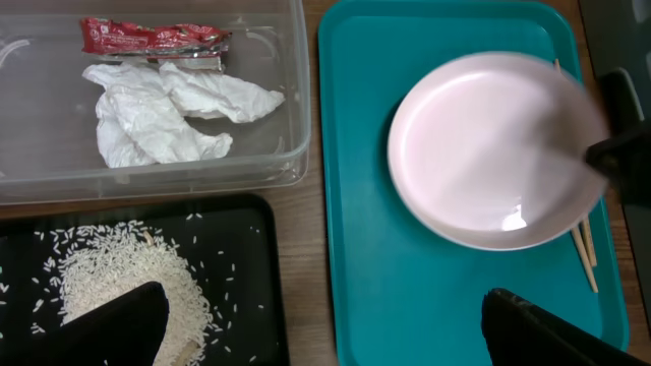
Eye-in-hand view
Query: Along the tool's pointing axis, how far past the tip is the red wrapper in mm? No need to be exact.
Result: 261 mm
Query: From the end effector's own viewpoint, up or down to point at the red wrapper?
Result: Up
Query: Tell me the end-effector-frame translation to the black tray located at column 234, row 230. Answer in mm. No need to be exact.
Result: Left: 90 mm, down: 111 mm, forward: 199 mm
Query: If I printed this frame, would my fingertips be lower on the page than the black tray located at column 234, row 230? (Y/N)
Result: Y
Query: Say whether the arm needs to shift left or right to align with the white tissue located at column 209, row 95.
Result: Left
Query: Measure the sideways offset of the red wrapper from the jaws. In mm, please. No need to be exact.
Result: Left: 134 mm
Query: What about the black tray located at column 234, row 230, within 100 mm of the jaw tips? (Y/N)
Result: N
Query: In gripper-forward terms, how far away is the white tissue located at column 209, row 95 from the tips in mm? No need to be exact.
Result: 232 mm
